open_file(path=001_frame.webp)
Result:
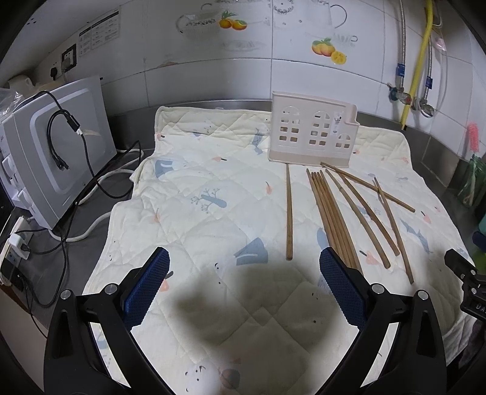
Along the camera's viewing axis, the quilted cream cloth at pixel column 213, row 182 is 13.1 inches out.
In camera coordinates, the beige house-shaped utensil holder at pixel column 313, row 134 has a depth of 13.5 inches.
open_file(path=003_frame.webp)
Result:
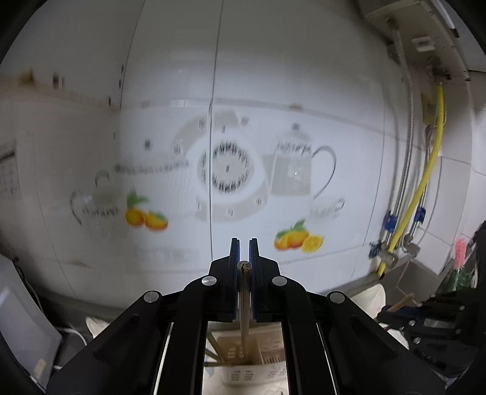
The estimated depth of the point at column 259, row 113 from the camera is 9.1 inches.
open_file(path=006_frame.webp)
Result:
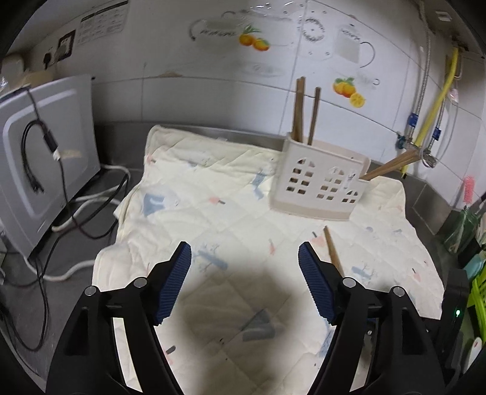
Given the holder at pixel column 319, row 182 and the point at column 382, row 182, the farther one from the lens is the point at column 382, row 182.
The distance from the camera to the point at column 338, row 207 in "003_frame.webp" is 12.0 inches.
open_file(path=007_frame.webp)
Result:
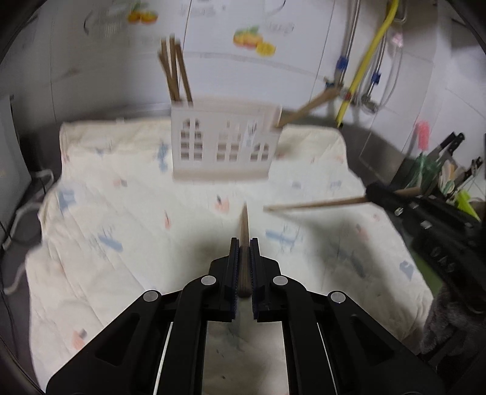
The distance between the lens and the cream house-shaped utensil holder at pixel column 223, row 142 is 11.8 inches.
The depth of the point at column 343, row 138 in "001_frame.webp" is 13.5 inches.
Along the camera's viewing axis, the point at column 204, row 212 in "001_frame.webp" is 10.9 inches out.
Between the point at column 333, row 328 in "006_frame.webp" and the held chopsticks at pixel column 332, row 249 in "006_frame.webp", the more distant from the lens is the held chopsticks at pixel column 332, row 249 in "006_frame.webp".
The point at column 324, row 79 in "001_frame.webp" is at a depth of 15.1 inches.
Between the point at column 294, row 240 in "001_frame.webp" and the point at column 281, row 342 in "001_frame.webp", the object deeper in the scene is the point at column 294, row 240 in "001_frame.webp".
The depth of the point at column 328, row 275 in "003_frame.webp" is 14.0 inches.
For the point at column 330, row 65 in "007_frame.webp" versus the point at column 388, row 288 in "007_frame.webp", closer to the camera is the point at column 388, row 288 in "007_frame.webp".
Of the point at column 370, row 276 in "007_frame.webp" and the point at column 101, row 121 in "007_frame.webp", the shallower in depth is the point at column 370, row 276 in "007_frame.webp".
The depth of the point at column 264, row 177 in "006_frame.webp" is 16.5 inches.
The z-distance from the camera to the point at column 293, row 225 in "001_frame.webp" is 10.1 inches.
